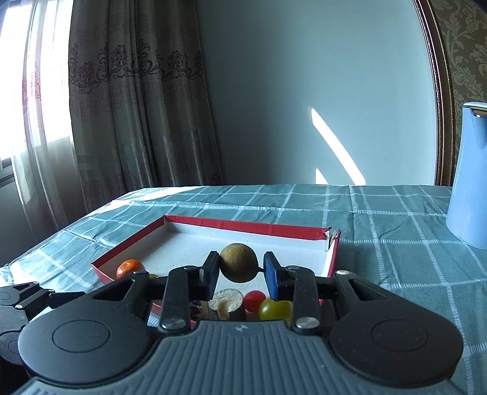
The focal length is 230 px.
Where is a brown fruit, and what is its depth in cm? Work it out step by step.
Location: (239, 265)
Opposite edges: (234, 243), (242, 282)
Size in pixels = sqrt((242 - 234)**2 + (282 - 243)**2) = 40 px
Actual size ~ 2.4 cm
Distance = focal length * actual size / size in pixels = 230 * 2.4 / 40 = 13.8 cm
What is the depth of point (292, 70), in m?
0.955
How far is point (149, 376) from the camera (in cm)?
3.6
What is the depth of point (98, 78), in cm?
79.0
